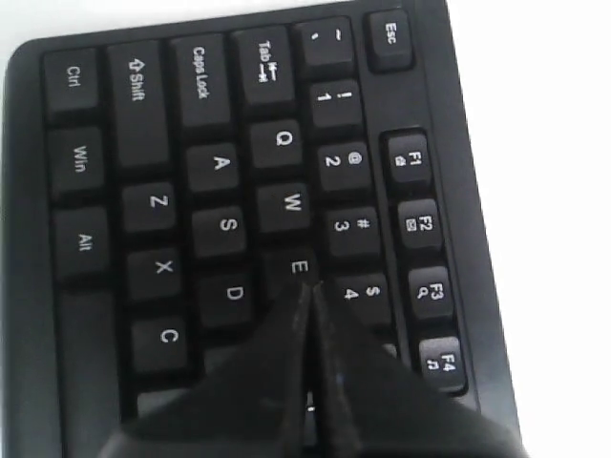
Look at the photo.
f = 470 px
The z-distance from the camera to the spot at pixel [399, 43] is 14.2 centimetres.
The picture puts the spot at pixel [42, 248] at a depth of 13.8 centimetres.
Comparing the spot at pixel [501, 280] and the spot at pixel [446, 365], the smaller distance from the camera belongs to the spot at pixel [446, 365].
The depth of the spot at pixel [542, 68] exceeds that of the spot at pixel [448, 311] by 2.6 centimetres.
The spot at pixel [397, 181] sits 13.6 centimetres from the camera.
